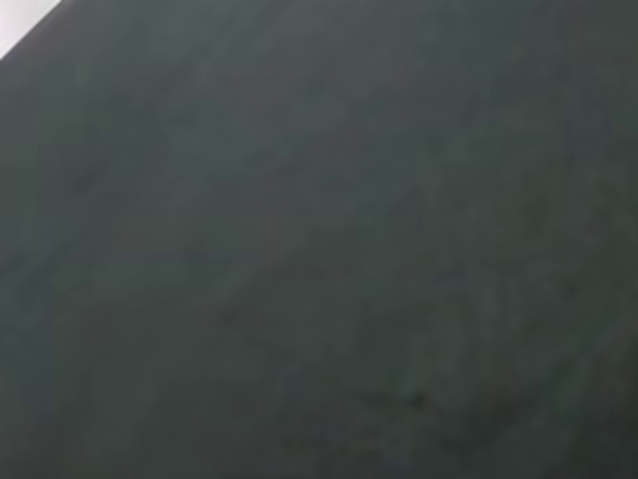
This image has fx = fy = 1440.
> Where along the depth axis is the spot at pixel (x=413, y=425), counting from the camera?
Maybe 22 cm.
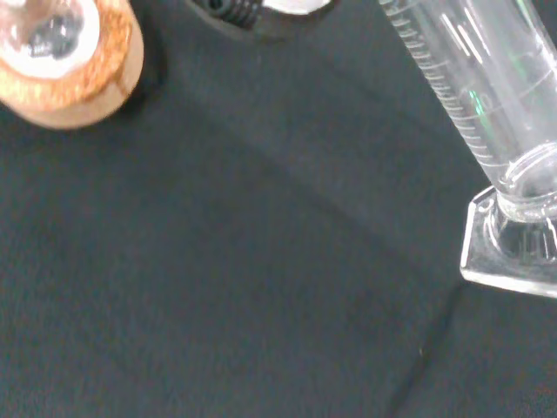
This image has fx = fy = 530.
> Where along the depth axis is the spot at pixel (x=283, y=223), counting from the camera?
Maybe 28 cm.
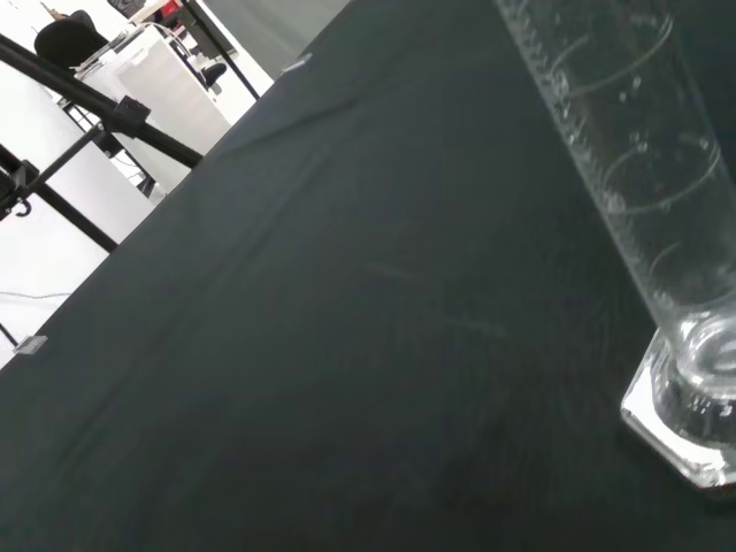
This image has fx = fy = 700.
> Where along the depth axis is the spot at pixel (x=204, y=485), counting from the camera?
Maybe 30 cm.
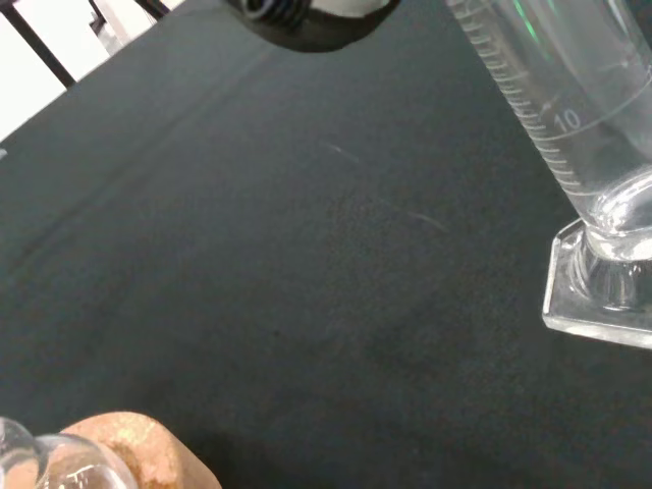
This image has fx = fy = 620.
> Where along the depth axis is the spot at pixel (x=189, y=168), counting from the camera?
Maybe 40 cm.
